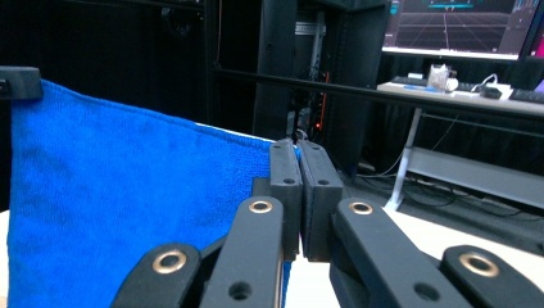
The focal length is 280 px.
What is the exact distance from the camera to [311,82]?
46.88 inches

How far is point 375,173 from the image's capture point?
202.3 centimetres

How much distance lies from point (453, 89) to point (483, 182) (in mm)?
585

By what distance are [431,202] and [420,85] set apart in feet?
2.818

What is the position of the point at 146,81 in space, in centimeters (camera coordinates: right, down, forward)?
(-64.0, -37.1, 142.6)

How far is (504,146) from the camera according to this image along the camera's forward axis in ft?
5.222

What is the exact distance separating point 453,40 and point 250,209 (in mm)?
1597

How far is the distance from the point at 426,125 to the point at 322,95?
0.729 metres

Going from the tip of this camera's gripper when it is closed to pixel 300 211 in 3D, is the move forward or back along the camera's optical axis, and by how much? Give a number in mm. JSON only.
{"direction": "back", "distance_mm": 28}

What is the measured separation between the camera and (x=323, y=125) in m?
2.152

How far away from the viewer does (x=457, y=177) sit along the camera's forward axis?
4.803 ft

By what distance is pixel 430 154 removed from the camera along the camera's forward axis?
4.938ft

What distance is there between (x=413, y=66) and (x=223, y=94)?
1221 millimetres

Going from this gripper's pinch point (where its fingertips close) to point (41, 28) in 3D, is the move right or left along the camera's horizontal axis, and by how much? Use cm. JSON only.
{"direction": "left", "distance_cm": 89.5}

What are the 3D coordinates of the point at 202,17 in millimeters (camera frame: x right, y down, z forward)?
(-367, -722, 1469)

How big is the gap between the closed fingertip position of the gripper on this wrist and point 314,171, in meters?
0.028

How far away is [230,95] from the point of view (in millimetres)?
1713

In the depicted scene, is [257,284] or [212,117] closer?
[257,284]

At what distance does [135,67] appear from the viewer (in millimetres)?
1365

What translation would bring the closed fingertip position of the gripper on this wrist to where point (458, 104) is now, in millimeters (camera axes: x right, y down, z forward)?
(610, -169, 803)

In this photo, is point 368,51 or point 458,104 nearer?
point 458,104

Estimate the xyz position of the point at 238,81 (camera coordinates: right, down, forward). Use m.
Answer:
(-0.206, -0.444, 1.716)

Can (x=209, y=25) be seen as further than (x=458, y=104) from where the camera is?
Yes

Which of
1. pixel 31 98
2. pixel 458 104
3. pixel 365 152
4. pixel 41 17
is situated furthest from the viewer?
pixel 365 152

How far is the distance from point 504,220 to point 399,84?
42.58 inches

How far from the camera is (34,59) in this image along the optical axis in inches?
42.42

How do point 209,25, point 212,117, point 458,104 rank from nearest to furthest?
point 458,104 → point 209,25 → point 212,117
